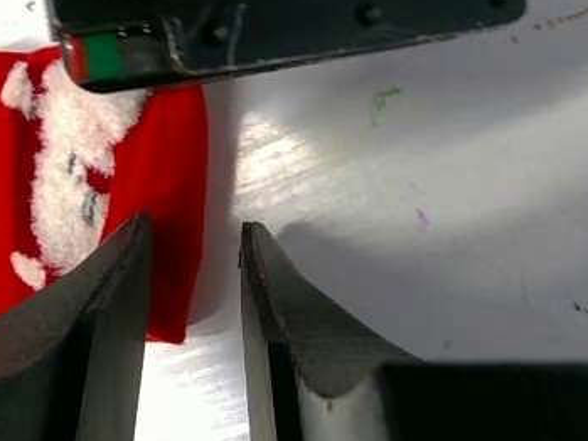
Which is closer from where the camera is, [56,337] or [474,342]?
[56,337]

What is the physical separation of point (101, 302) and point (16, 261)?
0.081 meters

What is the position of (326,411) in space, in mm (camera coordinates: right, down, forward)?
(2, 13, 47)

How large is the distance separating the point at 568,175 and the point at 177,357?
10.4 cm

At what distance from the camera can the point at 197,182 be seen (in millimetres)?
162

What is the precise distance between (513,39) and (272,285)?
90 millimetres

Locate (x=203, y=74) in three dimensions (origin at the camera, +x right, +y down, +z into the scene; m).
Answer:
(-0.011, -0.017, 0.077)

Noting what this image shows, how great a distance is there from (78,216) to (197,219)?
0.031 metres

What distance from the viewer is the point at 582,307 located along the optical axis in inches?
6.10

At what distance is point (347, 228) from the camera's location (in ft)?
0.537

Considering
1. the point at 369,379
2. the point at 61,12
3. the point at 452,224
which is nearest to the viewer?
the point at 369,379

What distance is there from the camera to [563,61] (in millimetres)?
153

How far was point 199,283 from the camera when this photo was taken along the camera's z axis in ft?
0.562

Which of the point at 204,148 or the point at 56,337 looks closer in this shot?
the point at 56,337

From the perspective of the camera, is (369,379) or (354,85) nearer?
(369,379)

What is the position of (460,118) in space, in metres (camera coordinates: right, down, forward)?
(0.039, -0.024, 0.158)

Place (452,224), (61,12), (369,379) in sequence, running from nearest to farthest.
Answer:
(369,379)
(61,12)
(452,224)

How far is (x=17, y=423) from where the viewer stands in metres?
0.056

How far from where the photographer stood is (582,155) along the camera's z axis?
153mm

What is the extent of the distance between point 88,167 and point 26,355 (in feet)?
0.316

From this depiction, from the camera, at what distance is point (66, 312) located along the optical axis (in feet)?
0.292

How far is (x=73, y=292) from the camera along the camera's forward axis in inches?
3.83

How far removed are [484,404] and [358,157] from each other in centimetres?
13.0
